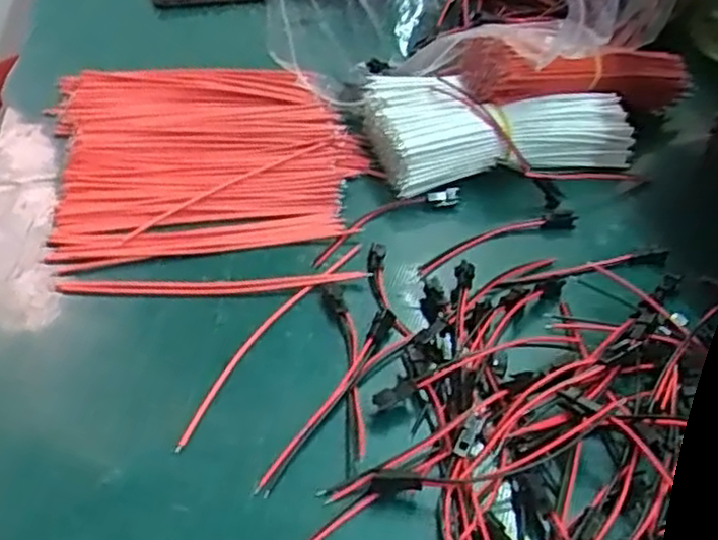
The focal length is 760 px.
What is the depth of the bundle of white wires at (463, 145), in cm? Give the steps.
Edges: (364, 136), (633, 136)
Physical span: about 15.5 cm
Apparent span = 633 - 364 = 269 px
Depth = focal length * physical span / apparent span = 760 * 15.5 / 269 = 43.8 cm
